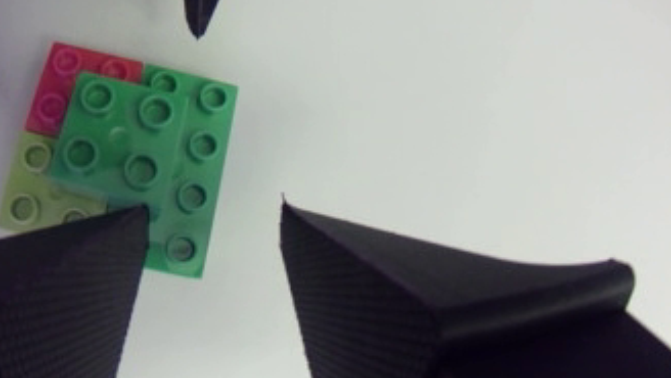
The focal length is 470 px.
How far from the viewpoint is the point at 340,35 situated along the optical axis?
189 millimetres

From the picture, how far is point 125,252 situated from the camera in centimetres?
8.6

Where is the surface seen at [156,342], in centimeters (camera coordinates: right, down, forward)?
(-5.4, 5.2, 13.8)

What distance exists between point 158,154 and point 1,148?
0.214 feet

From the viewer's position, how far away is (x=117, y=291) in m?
0.082

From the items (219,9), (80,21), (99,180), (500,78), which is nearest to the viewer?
(99,180)

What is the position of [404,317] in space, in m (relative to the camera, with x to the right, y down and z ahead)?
(0.008, 0.015, 0.053)

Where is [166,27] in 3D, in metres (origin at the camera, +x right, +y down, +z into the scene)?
(-0.062, -0.060, 0.158)

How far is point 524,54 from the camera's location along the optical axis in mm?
239

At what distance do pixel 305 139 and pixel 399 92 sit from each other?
0.164ft

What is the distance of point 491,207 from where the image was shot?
20.5 cm

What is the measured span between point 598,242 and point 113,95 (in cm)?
25.3

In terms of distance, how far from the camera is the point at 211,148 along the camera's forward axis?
13.5 cm

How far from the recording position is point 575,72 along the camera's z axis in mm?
259

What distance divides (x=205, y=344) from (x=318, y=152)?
80mm

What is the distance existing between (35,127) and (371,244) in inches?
4.12

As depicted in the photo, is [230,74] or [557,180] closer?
[230,74]

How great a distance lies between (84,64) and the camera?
0.124 meters

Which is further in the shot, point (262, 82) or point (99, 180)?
point (262, 82)

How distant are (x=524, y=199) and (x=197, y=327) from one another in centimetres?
15.8

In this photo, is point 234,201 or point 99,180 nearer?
point 99,180

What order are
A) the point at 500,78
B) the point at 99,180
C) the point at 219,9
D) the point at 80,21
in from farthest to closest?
the point at 500,78, the point at 219,9, the point at 80,21, the point at 99,180

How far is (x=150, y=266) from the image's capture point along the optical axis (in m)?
0.123
